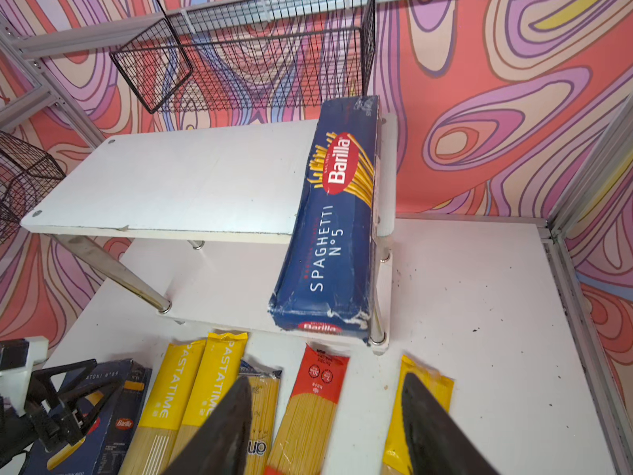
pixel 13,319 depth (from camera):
64.4 centimeters.
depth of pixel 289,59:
51.8 centimeters.
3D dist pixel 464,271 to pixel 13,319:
105.1 centimeters.
